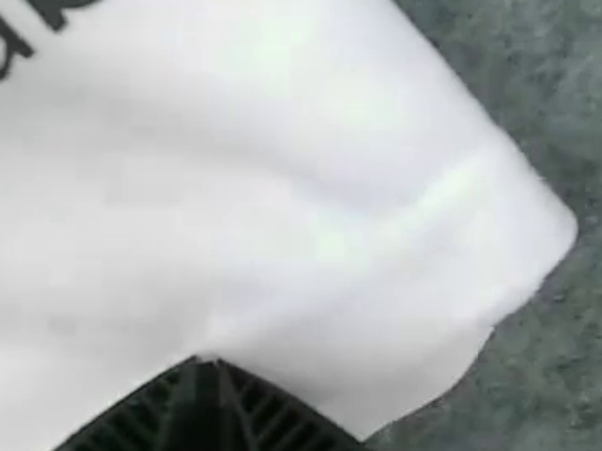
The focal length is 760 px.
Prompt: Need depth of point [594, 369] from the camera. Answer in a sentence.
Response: Point [594, 369] appears at a camera distance of 144 millimetres.

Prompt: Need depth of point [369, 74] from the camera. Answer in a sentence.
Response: Point [369, 74] appears at a camera distance of 123 millimetres.

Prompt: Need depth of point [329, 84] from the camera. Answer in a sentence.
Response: Point [329, 84] appears at a camera distance of 123 millimetres.

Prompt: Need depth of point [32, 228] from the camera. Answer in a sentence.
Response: Point [32, 228] appears at a camera distance of 125 millimetres.

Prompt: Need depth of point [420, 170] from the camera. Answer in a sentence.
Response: Point [420, 170] appears at a camera distance of 124 millimetres.

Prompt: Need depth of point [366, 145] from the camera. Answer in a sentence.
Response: Point [366, 145] appears at a camera distance of 123 millimetres.

